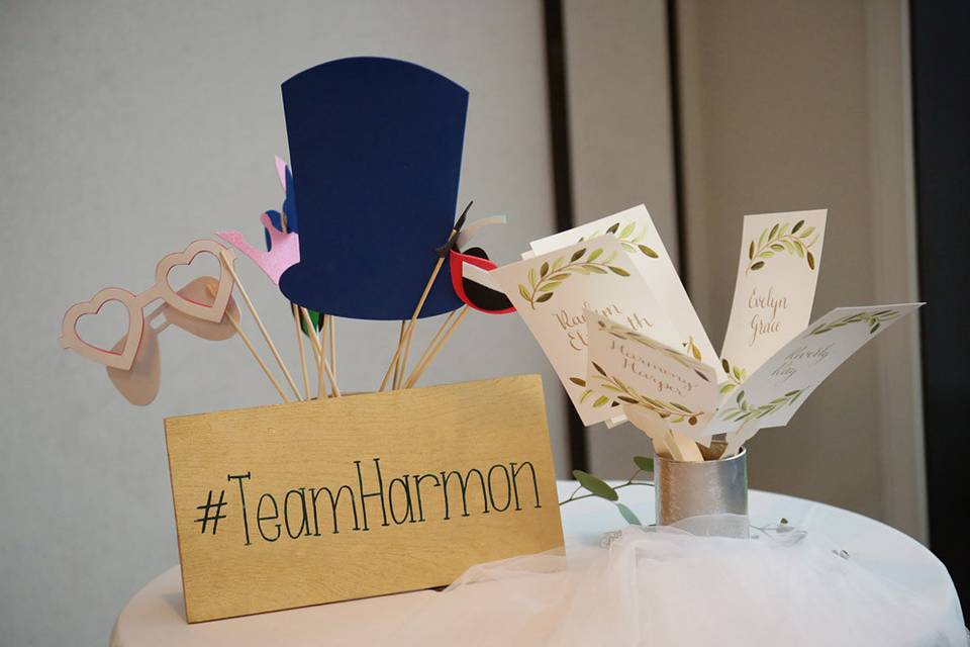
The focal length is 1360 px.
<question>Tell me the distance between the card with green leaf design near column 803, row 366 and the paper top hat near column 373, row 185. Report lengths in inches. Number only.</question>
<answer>13.8</answer>
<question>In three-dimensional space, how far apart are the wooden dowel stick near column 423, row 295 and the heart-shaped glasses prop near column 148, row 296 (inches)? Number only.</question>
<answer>8.4</answer>
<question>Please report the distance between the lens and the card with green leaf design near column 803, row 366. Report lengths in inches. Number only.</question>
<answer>37.5</answer>
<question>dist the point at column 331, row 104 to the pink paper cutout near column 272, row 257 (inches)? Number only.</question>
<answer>6.6</answer>
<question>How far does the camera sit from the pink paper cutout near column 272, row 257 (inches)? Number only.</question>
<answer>44.5</answer>
